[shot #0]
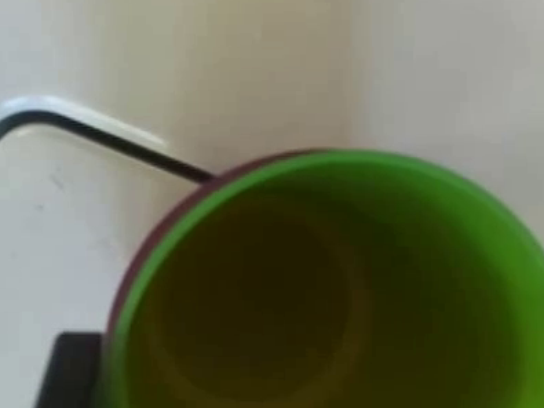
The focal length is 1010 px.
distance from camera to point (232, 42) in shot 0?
around 0.252 m
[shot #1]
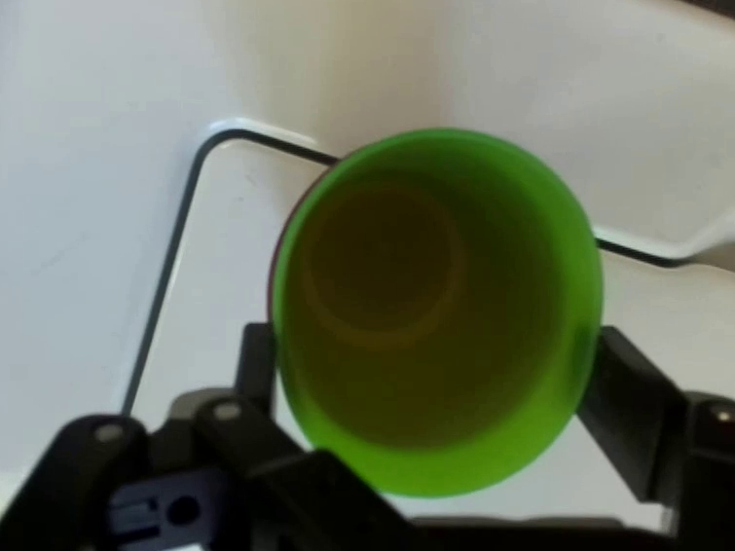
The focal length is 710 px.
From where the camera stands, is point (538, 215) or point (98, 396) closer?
point (538, 215)
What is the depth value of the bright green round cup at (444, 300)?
around 0.240 m
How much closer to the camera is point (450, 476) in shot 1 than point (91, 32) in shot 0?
0.071 m
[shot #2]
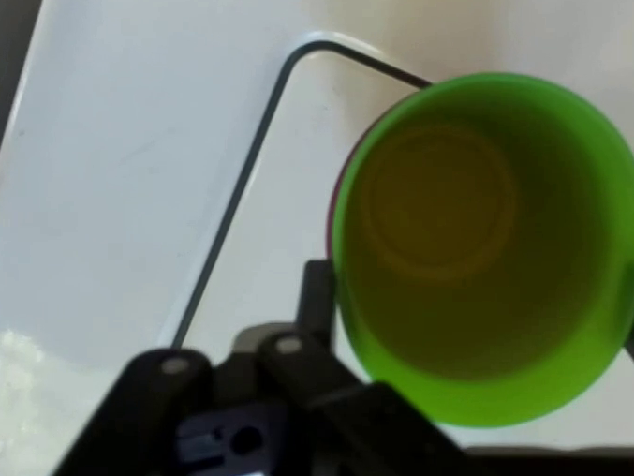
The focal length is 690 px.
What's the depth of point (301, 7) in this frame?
around 0.245 m
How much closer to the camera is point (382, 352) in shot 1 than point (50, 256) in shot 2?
0.037 m
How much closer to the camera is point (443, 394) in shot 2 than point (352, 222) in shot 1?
0.064 m
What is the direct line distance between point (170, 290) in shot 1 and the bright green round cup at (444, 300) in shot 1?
around 0.098 m
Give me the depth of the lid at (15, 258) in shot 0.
around 0.252 m
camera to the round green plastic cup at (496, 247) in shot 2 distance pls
around 0.238 m
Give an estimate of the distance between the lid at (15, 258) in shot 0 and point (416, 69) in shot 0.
around 0.112 m
